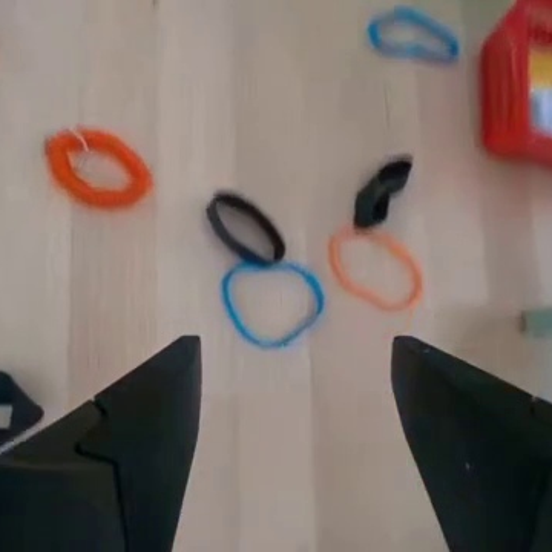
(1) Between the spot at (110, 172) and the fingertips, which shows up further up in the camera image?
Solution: the spot at (110, 172)
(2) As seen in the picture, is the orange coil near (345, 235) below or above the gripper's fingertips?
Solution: above
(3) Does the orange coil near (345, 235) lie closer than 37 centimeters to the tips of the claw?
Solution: yes
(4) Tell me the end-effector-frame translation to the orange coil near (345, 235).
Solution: 4.7 centimeters right, then 3.6 centimeters down, then 22.0 centimeters forward
